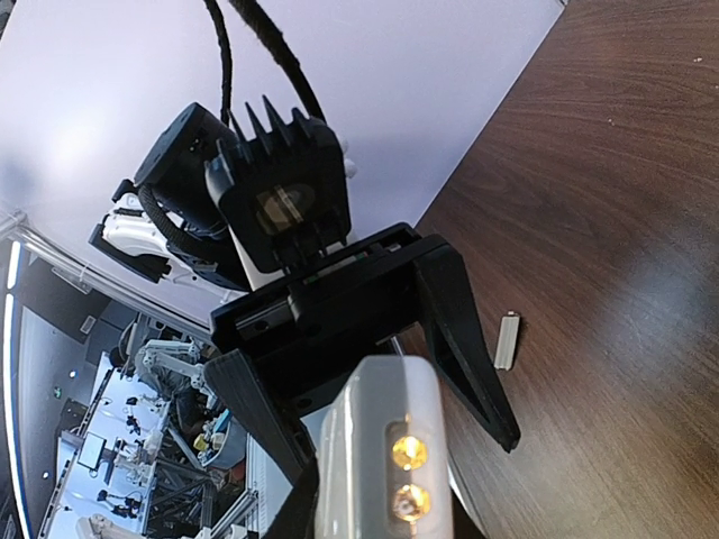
From where the picture was taken, the spot at (x=410, y=215) is about 73 cm away.
Between the spot at (x=674, y=89) and the spot at (x=520, y=113), the greater distance from the camera belongs to the spot at (x=520, y=113).
Looking through the camera, the spot at (x=508, y=501) is about 28 cm away.
Measured from the camera, the spot at (x=626, y=309) is 28 cm away.
Along the camera's viewing axis, the spot at (x=69, y=486) is 232 cm out.
The spot at (x=216, y=445) lies at roughly 168 cm from the camera.
